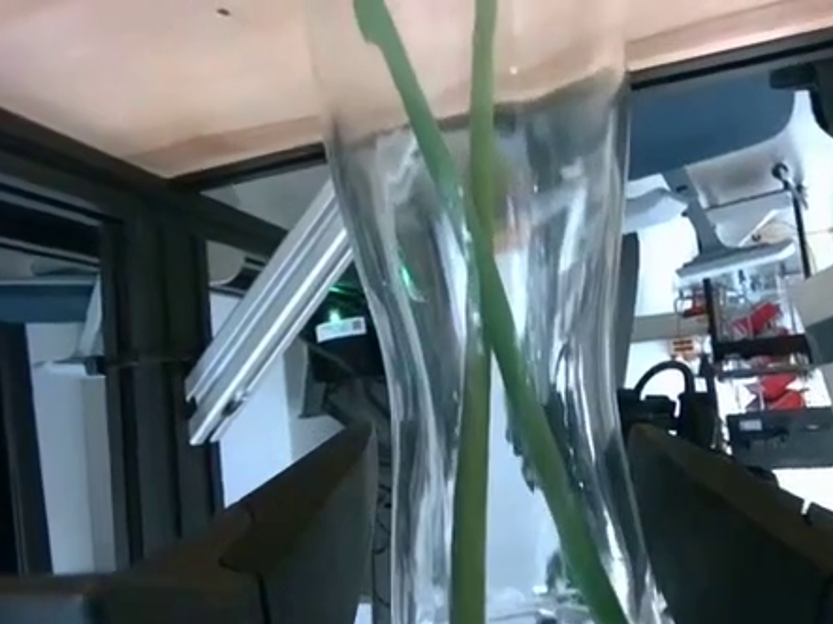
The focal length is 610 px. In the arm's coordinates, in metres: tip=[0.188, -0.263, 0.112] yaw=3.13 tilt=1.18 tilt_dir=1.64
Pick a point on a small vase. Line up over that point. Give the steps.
Small vase: pixel (495, 329)
Spot straight below the gripper: (505, 448)
Offset right in the image ≈ 0.002 m
Offset up in the image ≈ -0.006 m, ignoring height (the point only appears above the landing spot because of the viewpoint)
Image right, in the arm's axes = (cos(yaw), sin(yaw)) = (cos(3.13), sin(3.13)) = (-1.000, 0.012)
Image up, in the arm's axes = (-sin(yaw), cos(yaw)) = (-0.012, -1.000)
Move = offset right × image right + offset up × image up = 0.002 × (-1.000, 0.012) + (-0.006) × (-0.012, -1.000) = (-0.002, 0.006) m
New position = tip + move = (0.188, -0.263) + (-0.002, 0.006) = (0.186, -0.257) m
Distance to move = √((-0.002)² + 0.006²) = 0.006 m
Lined up before moving (within 0.02 m)? 0.006 < 0.02, so yes
